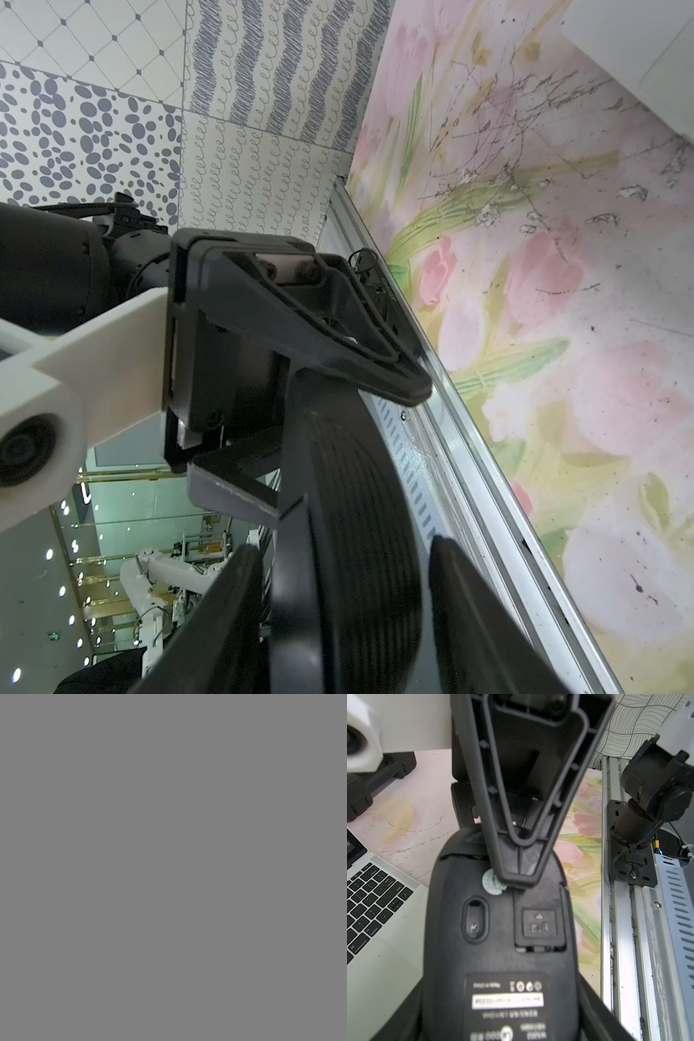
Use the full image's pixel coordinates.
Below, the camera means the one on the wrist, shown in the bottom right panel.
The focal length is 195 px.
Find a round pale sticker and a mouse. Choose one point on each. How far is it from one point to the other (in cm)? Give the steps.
Round pale sticker: pixel (492, 881), depth: about 7.4 cm
Mouse: pixel (495, 934), depth: about 6.8 cm
Difference across the image: about 1.7 cm
Depth difference = 7.4 - 6.8 = 0.6 cm
Total distance = sqrt(difference across the image^2 + depth difference^2) = sqrt(1.7^2 + 0.6^2) = 1.8 cm
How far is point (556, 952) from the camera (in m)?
0.070
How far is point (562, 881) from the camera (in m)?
0.080
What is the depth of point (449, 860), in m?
0.077
